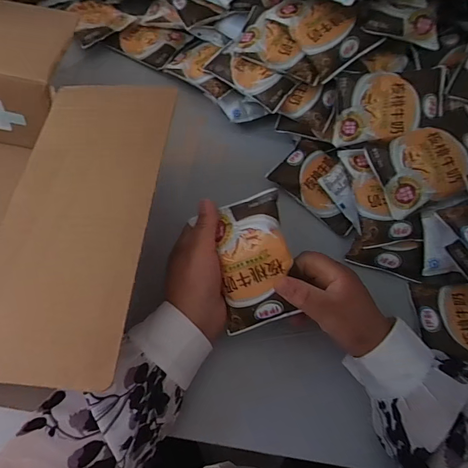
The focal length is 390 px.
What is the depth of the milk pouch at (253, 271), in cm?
38.0
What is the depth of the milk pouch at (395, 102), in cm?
49.0
